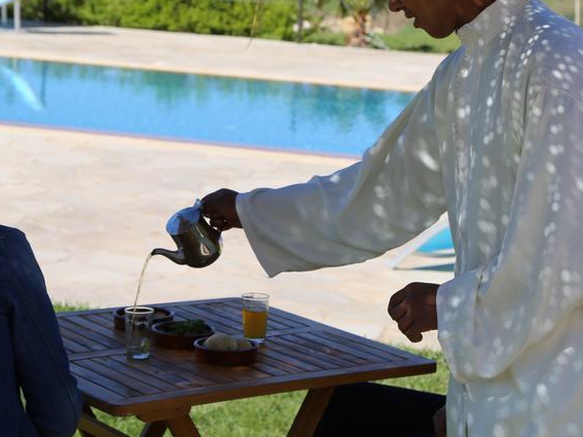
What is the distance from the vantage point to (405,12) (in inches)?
92.3

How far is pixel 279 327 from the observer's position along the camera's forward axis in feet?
9.64

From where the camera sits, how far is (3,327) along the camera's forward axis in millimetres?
2165

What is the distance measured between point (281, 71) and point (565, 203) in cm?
1280

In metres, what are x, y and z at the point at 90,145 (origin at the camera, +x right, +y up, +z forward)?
(-1.50, 0.55, 9.41)

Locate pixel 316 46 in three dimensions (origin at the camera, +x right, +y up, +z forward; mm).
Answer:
(353, 2457, 18026)

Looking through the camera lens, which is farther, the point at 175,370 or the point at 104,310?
the point at 104,310

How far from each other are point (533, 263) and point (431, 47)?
17.6 m

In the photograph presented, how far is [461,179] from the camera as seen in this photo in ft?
7.74

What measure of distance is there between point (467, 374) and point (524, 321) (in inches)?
6.4

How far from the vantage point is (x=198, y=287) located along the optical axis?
5.69m

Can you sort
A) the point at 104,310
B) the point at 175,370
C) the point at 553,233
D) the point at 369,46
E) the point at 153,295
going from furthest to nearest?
the point at 369,46, the point at 153,295, the point at 104,310, the point at 175,370, the point at 553,233

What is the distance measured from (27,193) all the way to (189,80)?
7.11 metres

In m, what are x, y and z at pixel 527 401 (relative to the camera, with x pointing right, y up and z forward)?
(0.40, -0.31, 2.16)

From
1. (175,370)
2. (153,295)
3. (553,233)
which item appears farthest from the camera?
(153,295)

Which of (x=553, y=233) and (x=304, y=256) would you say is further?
(x=304, y=256)

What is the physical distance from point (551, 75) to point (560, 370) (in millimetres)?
497

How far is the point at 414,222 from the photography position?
8.99 ft

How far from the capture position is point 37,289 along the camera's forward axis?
219cm

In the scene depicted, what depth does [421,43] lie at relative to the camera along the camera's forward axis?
19.7 meters

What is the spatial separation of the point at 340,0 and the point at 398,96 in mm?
5319

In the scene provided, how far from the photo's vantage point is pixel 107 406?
89.1 inches

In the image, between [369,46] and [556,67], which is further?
[369,46]
